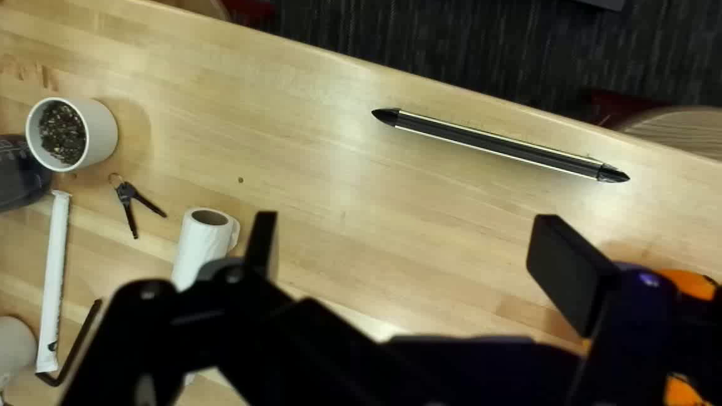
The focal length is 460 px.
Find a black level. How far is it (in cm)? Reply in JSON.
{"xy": [499, 144], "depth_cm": 43.0}
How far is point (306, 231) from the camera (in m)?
0.520
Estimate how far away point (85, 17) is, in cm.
53.8
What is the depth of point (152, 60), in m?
0.528
